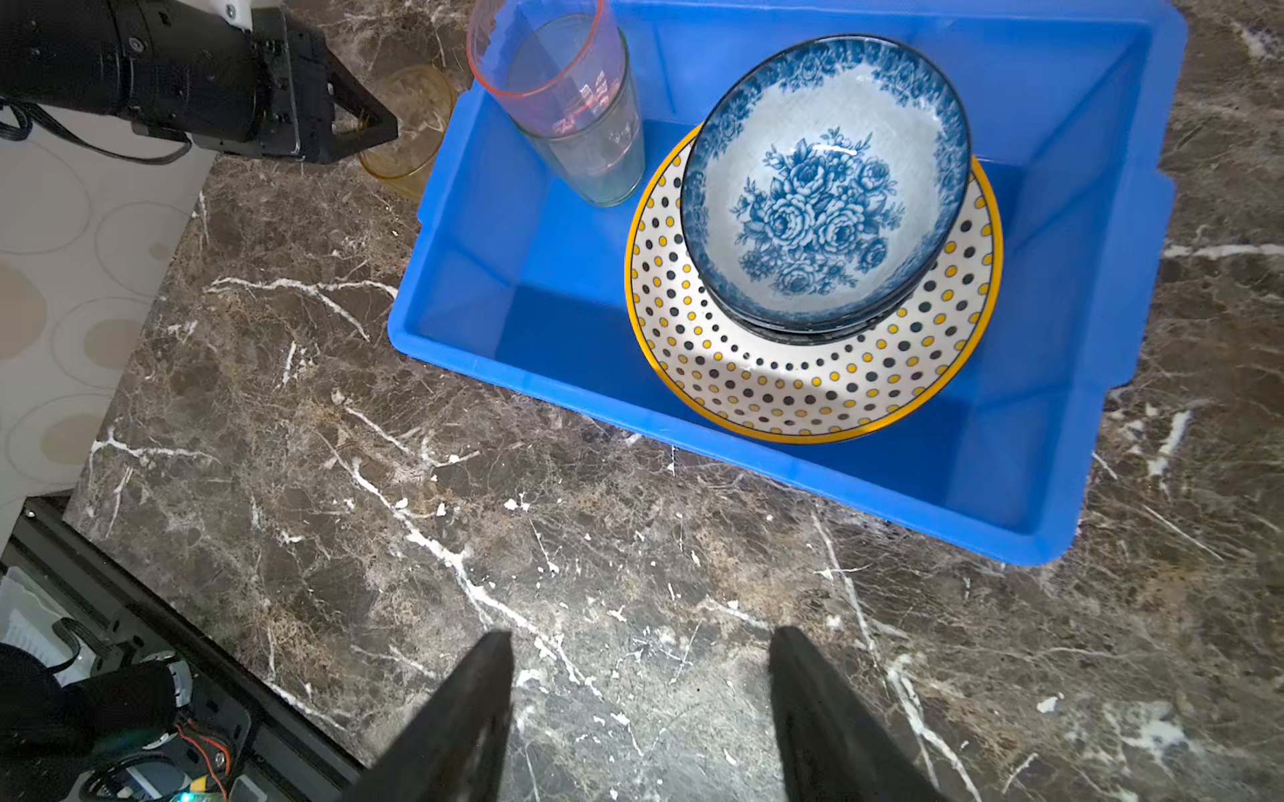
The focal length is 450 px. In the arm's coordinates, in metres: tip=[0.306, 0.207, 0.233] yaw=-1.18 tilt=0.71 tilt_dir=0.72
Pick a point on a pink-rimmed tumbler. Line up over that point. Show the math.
Pink-rimmed tumbler: pixel (556, 91)
Going straight down, the gripper lands at: (727, 542)
Offset right in the image: about -0.070 m
Offset up in the image: about 0.233 m
Image right, in the arm's axes = (cos(yaw), sin(yaw)) = (cos(-1.18), sin(-1.18)) = (0.381, -0.925)
Image up, in the arm's axes = (-sin(yaw), cos(yaw)) = (0.925, 0.381)
Move = offset right * image right + offset up * image up = -0.070 * (0.381, -0.925) + 0.233 * (0.925, 0.381) = (0.189, 0.154) m
Goal = tip + move = (0.306, 0.207) + (0.189, 0.154) = (0.495, 0.361) m
Length of the move = sqrt(0.189^2 + 0.154^2) = 0.244 m
Already lined up (within 0.02 m)? 0.244 >= 0.02, so no
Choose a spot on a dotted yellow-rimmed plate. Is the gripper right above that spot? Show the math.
Dotted yellow-rimmed plate: pixel (800, 389)
Going straight down, the gripper lands at: (727, 542)
Offset right in the image: about 0.051 m
Offset up in the image: about 0.088 m
Image right, in the arm's axes = (cos(yaw), sin(yaw)) = (cos(-1.18), sin(-1.18)) = (0.381, -0.925)
Image up, in the arm's axes = (-sin(yaw), cos(yaw)) = (0.925, 0.381)
Move = offset right * image right + offset up * image up = 0.051 * (0.381, -0.925) + 0.088 * (0.925, 0.381) = (0.101, -0.014) m
Goal = tip + move = (0.306, 0.207) + (0.101, -0.014) = (0.407, 0.193) m
Length of the move = sqrt(0.101^2 + (-0.014)^2) = 0.102 m
Lined up (within 0.02 m)? 0.102 >= 0.02, so no
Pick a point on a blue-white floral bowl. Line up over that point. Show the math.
Blue-white floral bowl: pixel (827, 188)
Going straight down, the gripper lands at: (727, 542)
Offset right in the image: about 0.067 m
Offset up in the image: about 0.177 m
Image right, in the arm's axes = (cos(yaw), sin(yaw)) = (cos(-1.18), sin(-1.18)) = (0.381, -0.925)
Image up, in the arm's axes = (-sin(yaw), cos(yaw)) = (0.925, 0.381)
Move = offset right * image right + offset up * image up = 0.067 * (0.381, -0.925) + 0.177 * (0.925, 0.381) = (0.189, 0.005) m
Goal = tip + move = (0.306, 0.207) + (0.189, 0.005) = (0.495, 0.212) m
Length of the move = sqrt(0.189^2 + 0.005^2) = 0.189 m
Already lined up (within 0.02 m)? 0.189 >= 0.02, so no
